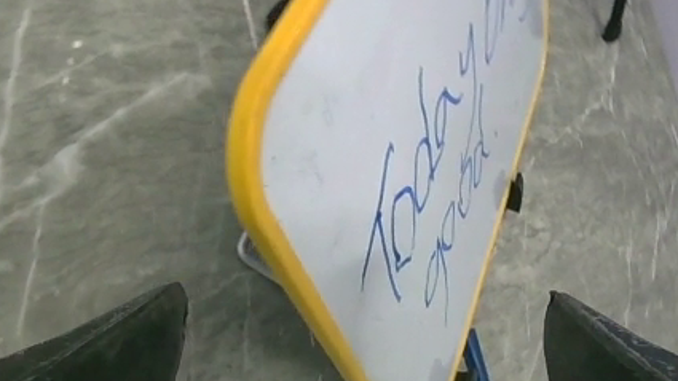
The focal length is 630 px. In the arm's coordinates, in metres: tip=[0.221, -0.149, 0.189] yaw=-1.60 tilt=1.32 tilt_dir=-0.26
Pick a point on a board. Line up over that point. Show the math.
Board: at (378, 126)
Going straight down, the gripper lands at: (114, 369)
Error right in the picture ≈ 0.023 m
Error up in the picture ≈ 0.066 m
Picture right, in the arm's axes = (cos(yaw), sin(yaw)) = (cos(-1.60), sin(-1.60)) = (-0.029, -1.000)
Picture up, in the arm's axes = (-sin(yaw), cos(yaw)) = (1.000, -0.029)
Move = error right × picture right + error up × picture up = 0.023 × (-0.029, -1.000) + 0.066 × (1.000, -0.029) = (0.065, -0.025) m
Target = tip + move = (0.221, -0.149) + (0.065, -0.025) = (0.286, -0.174) m
Length of the move = √(0.065² + (-0.025)²) = 0.070 m
Lined up before the move (within 0.02 m)? 0.070 ≥ 0.02, so no
